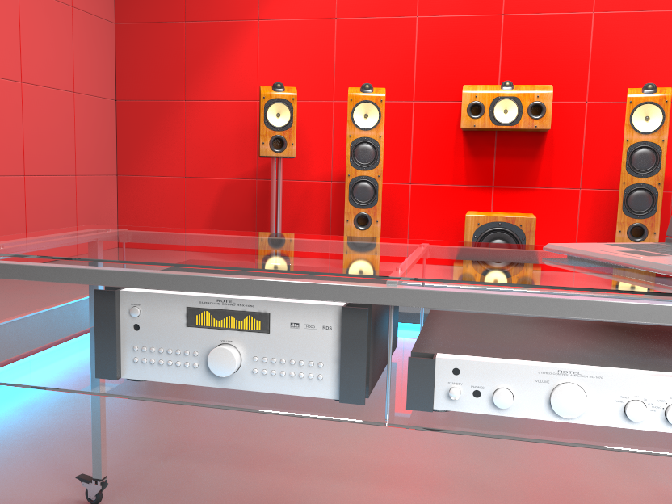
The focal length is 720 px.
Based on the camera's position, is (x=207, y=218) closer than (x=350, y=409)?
No

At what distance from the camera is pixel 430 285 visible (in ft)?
12.1

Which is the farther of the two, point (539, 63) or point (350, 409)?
point (539, 63)

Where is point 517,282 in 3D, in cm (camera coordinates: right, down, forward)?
(24, 4, 95)

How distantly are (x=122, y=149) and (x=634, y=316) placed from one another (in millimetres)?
4405

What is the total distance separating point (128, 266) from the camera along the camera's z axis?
13.4 feet

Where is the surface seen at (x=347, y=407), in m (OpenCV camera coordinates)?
(0.02, 0.23, 1.06)

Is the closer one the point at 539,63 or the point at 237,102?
the point at 539,63

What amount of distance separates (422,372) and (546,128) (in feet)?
10.9

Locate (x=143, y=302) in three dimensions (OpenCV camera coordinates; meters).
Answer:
(-0.30, 0.08, 1.10)

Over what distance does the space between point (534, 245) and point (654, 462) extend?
1075mm

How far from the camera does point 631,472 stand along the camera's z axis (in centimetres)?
203

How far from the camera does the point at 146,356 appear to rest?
1.11 m

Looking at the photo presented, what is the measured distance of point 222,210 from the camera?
186 inches

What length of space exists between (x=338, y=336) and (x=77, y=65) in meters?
3.88

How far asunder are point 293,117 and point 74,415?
7.28ft

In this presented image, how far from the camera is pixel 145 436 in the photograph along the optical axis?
2186mm

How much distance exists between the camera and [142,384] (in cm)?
115

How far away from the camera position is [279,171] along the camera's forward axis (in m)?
4.10

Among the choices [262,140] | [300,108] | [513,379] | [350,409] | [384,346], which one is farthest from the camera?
[300,108]

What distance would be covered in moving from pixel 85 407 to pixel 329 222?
2422 millimetres

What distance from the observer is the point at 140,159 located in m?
4.82

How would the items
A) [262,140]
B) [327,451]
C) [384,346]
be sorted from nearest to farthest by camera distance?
[384,346], [327,451], [262,140]
